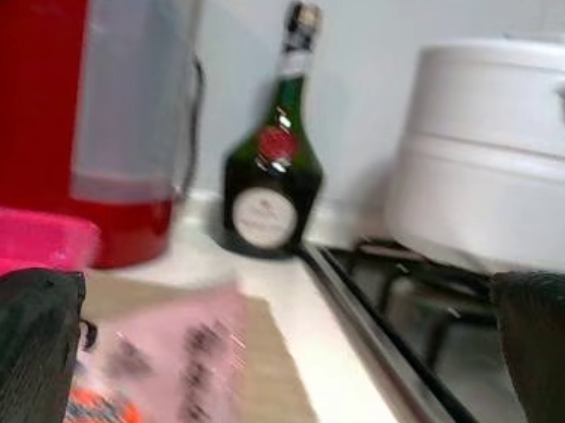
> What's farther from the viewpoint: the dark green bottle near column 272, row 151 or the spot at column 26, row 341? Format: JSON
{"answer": "dark green bottle near column 272, row 151"}
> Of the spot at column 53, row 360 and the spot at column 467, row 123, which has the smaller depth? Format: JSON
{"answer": "spot at column 53, row 360"}
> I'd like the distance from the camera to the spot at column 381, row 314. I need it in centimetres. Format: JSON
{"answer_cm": 42.8}
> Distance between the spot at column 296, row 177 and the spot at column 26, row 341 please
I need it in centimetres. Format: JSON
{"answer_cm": 49.8}
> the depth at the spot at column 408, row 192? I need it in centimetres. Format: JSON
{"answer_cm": 51.4}
